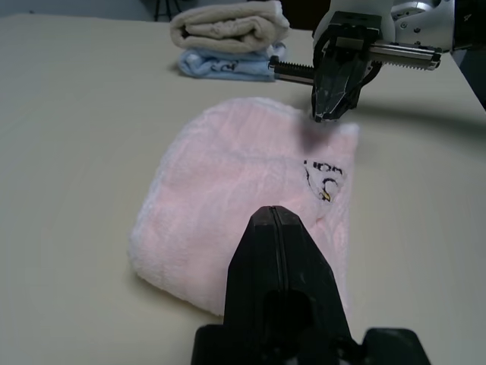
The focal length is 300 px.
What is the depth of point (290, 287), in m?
0.075
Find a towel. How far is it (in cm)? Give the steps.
Pixel: (245, 26)
Edges: (171, 34), (289, 23)
Size in the image = √((289 − 171)² + (34 − 23)²) = 119 px
Physical size ≈ 17.4 cm
Depth = focal length × physical size ÷ size in the image = 300 × 17.4 ÷ 119 = 43.9 cm
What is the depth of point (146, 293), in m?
0.183
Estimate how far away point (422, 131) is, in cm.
33.6
